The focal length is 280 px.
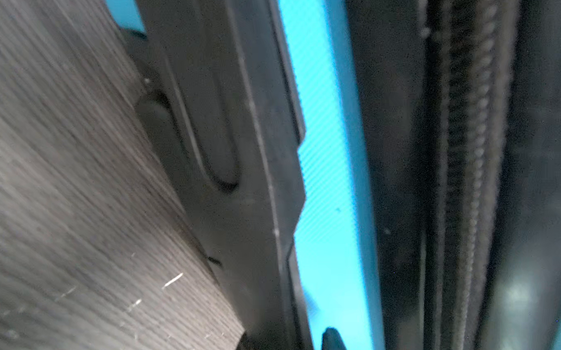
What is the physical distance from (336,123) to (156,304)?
106 mm

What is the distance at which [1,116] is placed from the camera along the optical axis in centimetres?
8.0

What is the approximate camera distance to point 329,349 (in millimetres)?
78

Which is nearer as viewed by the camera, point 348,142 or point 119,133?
point 348,142

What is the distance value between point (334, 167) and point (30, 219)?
0.300 feet

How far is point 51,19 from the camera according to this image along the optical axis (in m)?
0.09

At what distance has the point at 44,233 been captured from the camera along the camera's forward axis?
8.7cm

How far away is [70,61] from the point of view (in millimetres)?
93

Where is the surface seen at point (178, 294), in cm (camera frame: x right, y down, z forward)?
(-4.8, 5.3, 12.8)

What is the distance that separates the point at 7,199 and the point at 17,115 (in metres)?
0.02

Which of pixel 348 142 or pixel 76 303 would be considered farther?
pixel 76 303

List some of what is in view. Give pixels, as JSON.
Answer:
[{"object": "black handle", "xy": [225, 168]}]

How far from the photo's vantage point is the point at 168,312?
0.12 m

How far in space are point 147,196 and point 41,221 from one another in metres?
0.03

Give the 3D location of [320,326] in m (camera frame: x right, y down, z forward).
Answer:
(0.015, 0.052, 0.099)

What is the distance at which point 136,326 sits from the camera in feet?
0.37

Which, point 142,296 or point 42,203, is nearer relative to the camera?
point 42,203

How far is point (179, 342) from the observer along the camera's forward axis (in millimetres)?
129
